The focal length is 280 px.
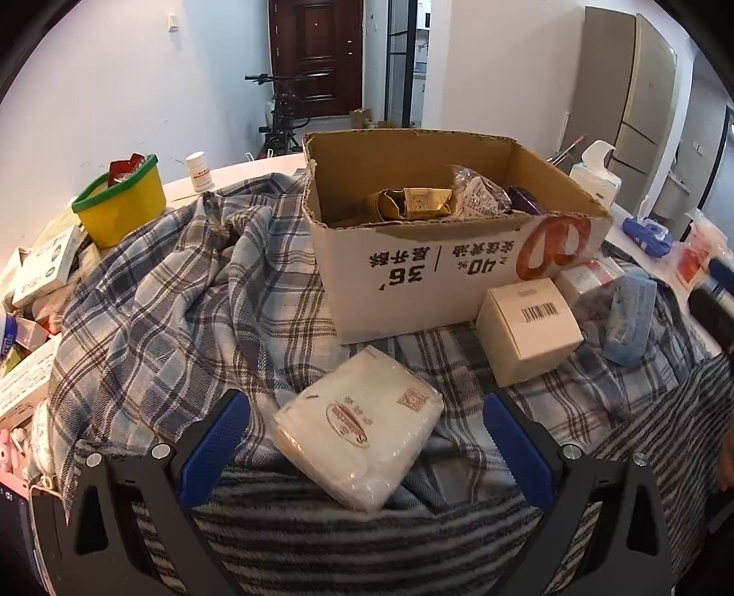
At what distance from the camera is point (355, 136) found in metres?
0.193

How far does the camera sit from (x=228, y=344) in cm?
15.3

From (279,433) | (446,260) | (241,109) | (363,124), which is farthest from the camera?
(363,124)

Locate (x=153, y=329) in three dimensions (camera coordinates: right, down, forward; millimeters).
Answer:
(-156, 14, 164)

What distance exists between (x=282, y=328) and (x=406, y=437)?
119mm

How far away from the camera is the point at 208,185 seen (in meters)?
0.352

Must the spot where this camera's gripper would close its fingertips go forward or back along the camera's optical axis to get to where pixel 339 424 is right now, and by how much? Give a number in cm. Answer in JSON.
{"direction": "back", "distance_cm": 2.7}

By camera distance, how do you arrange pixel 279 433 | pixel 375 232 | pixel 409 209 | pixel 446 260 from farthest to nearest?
pixel 409 209 > pixel 446 260 > pixel 375 232 > pixel 279 433

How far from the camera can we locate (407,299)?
0.523 feet

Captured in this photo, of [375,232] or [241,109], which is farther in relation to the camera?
[241,109]

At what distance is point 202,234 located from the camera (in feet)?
0.703

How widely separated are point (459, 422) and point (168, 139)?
48.03 inches

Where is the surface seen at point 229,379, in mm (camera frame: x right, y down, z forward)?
(-88, 45, 161)

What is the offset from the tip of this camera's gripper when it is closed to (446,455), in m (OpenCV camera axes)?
(0.042, 0.043, 0.001)

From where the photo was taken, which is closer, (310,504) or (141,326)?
(310,504)

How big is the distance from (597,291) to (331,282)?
190 mm

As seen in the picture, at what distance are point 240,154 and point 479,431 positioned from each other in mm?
2164

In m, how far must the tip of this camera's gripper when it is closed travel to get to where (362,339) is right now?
0.053

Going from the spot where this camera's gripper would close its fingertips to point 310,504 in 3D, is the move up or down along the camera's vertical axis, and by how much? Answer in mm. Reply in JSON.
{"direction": "down", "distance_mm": 50}

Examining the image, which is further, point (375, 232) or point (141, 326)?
point (141, 326)

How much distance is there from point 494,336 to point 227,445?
0.151 meters

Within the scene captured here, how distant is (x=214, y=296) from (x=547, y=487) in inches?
8.69

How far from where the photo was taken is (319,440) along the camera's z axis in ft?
0.312

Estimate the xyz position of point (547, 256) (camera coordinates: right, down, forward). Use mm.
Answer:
(120, -35, 157)

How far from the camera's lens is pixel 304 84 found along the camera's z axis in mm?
2827

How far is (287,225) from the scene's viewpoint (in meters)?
0.274

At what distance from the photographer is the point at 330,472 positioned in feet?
0.289
